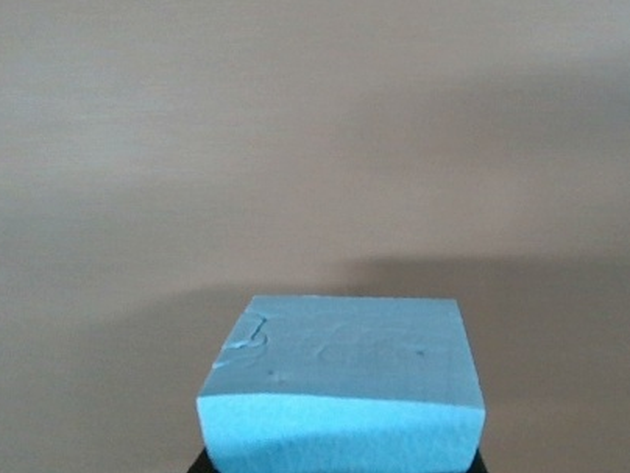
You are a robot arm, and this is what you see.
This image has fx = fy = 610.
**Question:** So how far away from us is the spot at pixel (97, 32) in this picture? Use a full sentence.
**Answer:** The spot at pixel (97, 32) sits 8.9 inches from the camera.

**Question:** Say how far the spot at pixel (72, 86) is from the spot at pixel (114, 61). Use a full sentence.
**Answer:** The spot at pixel (114, 61) lies at a distance from the spot at pixel (72, 86) of about 0.7 inches.

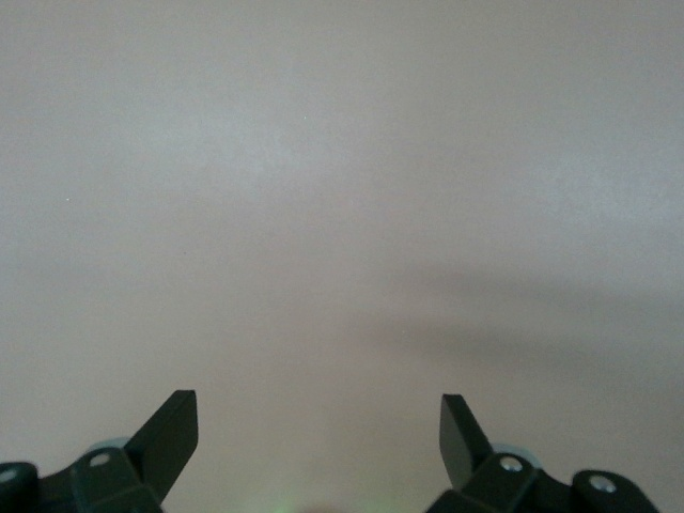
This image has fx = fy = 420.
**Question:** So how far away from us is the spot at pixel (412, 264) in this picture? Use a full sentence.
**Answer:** The spot at pixel (412, 264) sits 24.3 inches from the camera.

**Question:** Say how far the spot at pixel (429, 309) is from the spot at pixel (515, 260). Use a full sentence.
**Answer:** The spot at pixel (515, 260) lies at a distance from the spot at pixel (429, 309) of about 5.7 inches.

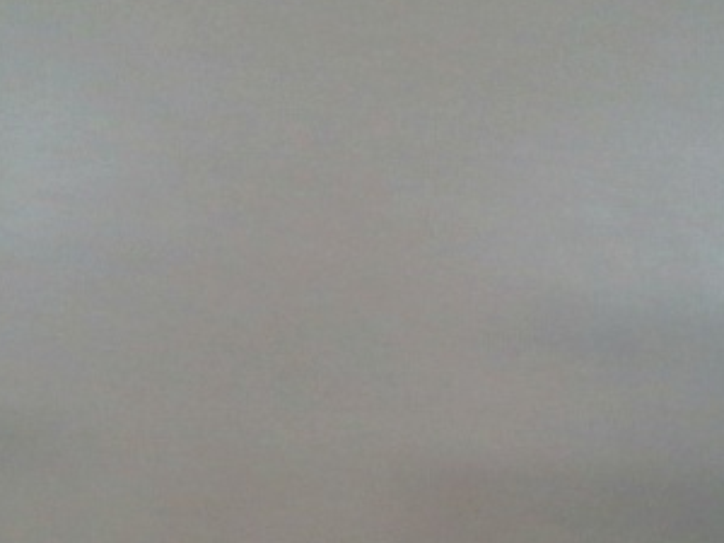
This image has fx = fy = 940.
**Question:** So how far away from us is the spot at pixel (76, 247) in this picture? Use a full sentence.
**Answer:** The spot at pixel (76, 247) sits 19.3 inches from the camera.

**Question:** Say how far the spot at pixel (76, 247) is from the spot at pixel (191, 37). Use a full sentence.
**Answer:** The spot at pixel (191, 37) lies at a distance from the spot at pixel (76, 247) of about 4.8 inches.

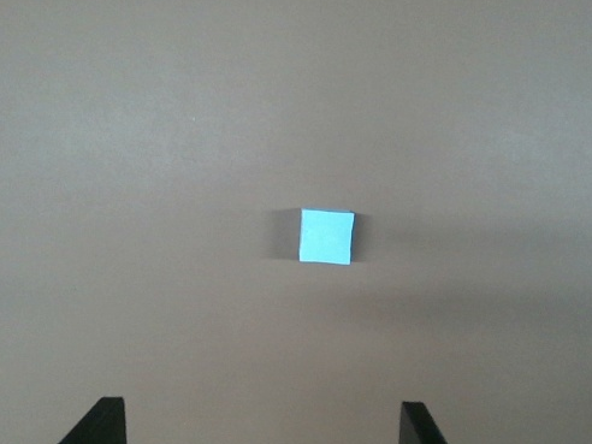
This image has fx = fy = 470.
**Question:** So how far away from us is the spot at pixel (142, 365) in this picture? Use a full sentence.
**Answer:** The spot at pixel (142, 365) sits 24.1 inches from the camera.

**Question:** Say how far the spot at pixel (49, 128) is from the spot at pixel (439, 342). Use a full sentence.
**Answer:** The spot at pixel (439, 342) lies at a distance from the spot at pixel (49, 128) of about 22.4 inches.

